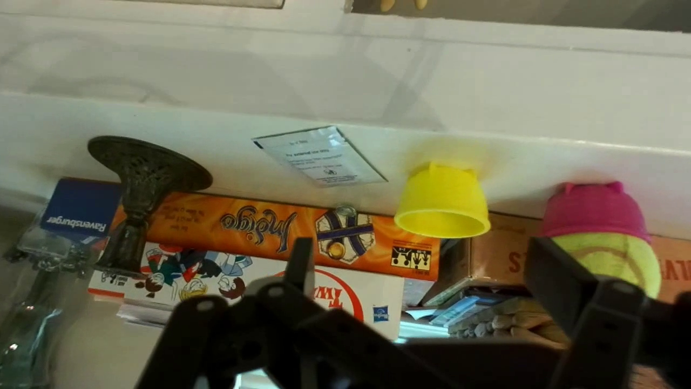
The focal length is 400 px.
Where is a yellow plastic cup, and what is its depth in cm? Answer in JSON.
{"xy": [442, 208], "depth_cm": 22.8}
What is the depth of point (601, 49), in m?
0.234
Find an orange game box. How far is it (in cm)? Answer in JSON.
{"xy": [205, 222], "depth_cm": 36.2}
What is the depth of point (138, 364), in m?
0.611
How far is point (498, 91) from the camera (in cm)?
21.8
